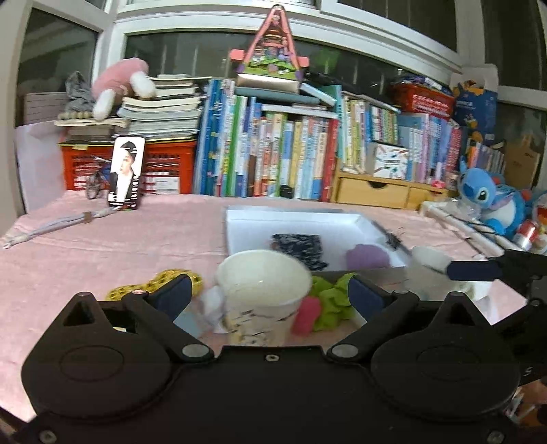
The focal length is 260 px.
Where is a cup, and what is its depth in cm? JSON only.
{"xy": [263, 290], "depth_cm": 22.3}
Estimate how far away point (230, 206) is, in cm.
50.0
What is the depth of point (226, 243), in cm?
40.5
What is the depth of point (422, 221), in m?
0.640
